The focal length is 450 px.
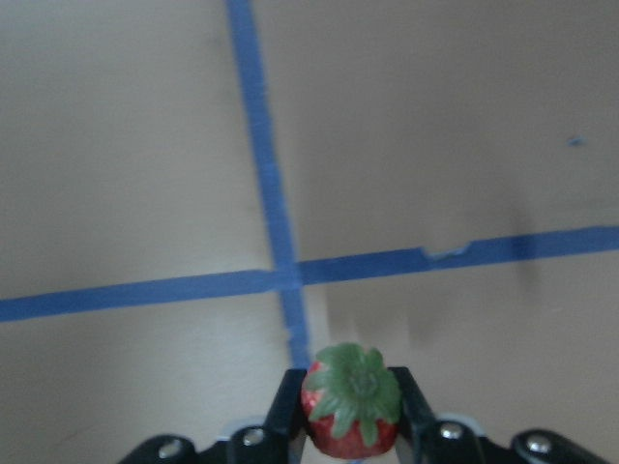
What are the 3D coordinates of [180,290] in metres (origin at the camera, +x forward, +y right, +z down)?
(0.181, -0.053, 0.023)

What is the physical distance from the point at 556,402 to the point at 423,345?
5.7 centimetres

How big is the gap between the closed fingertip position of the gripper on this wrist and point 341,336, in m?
0.025

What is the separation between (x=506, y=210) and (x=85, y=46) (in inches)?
6.62

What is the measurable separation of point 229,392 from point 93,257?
79mm

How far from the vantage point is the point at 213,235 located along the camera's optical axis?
0.176 m

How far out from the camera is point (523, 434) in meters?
0.109

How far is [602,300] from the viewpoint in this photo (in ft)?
0.547

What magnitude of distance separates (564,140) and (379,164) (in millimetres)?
65

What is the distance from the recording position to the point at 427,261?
0.170m

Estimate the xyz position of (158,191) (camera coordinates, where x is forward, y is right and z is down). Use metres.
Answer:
(0.175, -0.060, -0.016)

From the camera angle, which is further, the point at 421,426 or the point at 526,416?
the point at 526,416

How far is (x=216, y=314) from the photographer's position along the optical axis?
0.182m

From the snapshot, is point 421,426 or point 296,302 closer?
point 421,426

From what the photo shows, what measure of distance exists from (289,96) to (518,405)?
149 millimetres

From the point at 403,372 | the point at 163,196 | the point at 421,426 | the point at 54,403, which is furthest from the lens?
the point at 54,403

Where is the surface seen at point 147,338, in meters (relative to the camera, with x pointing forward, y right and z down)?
(0.186, -0.068, 0.044)

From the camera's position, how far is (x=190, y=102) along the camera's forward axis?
0.551 ft

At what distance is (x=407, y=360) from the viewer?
0.177 meters

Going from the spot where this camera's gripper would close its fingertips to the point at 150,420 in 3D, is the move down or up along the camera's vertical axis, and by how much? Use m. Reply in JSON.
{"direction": "down", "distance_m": 0.023}

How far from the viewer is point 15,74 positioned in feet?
0.566

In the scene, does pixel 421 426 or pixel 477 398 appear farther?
pixel 477 398

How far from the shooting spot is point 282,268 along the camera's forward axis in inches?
6.91

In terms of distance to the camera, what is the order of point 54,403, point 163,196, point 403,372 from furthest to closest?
point 54,403 → point 163,196 → point 403,372

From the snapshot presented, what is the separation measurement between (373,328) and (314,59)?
0.340ft

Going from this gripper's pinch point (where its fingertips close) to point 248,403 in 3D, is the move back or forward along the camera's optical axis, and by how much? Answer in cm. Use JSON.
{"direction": "forward", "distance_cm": 2.7}

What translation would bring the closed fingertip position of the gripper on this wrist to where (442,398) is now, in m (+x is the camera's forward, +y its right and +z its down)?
(0.018, 0.040, 0.008)
